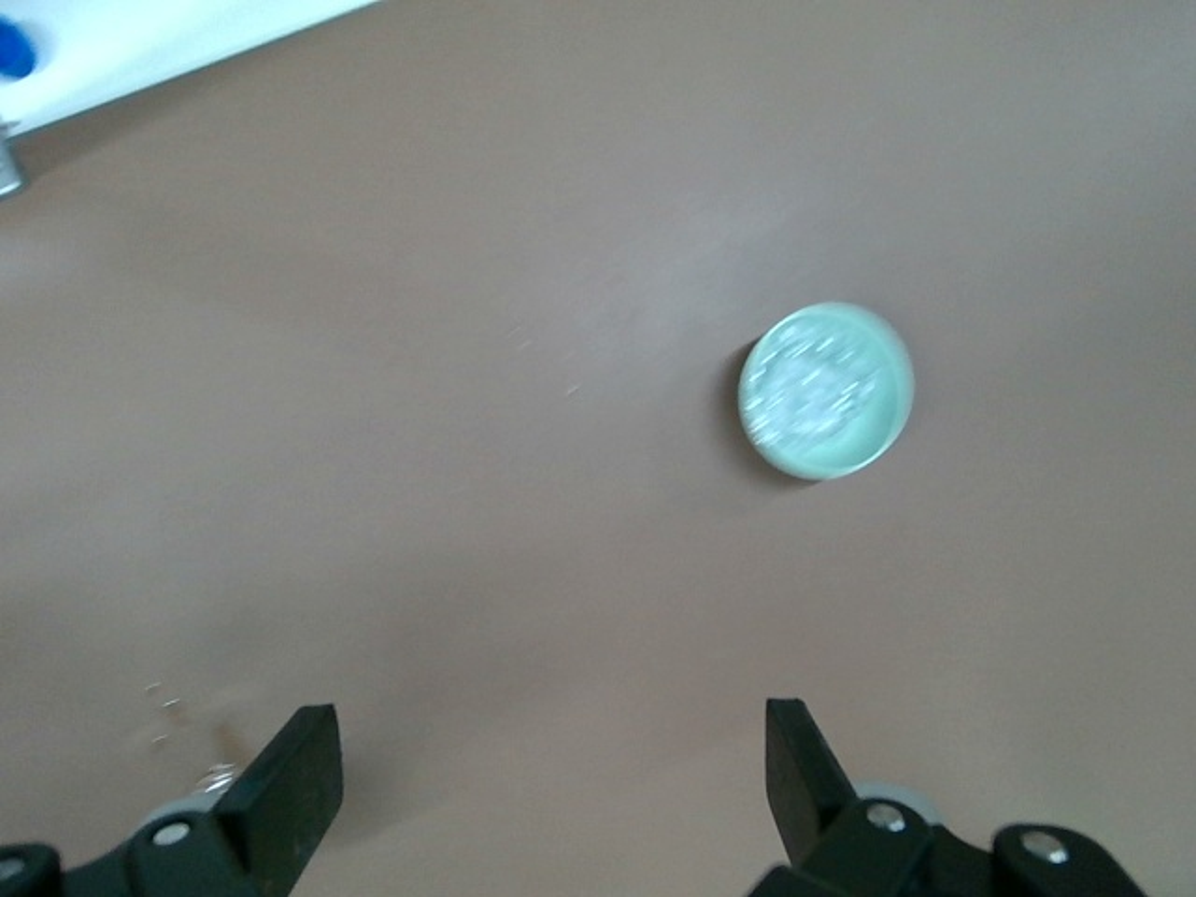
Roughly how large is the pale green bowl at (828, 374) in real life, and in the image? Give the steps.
Physical span: about 14.4 cm
Opposite edges: (762, 455), (890, 327)
Span in the image = sqrt((890 - 762)^2 + (455 - 327)^2) = 181 px
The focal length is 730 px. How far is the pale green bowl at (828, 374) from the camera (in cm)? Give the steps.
Distance from the camera = focal length * physical span / span in the image = 730 * 14.4 / 181 = 58.1 cm
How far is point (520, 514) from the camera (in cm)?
60.7
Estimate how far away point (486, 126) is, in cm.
58.9
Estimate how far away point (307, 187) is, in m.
0.58
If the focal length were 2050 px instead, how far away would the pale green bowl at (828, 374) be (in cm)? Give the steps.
Distance from the camera = focal length * physical span / span in the image = 2050 * 14.4 / 181 = 163.1 cm
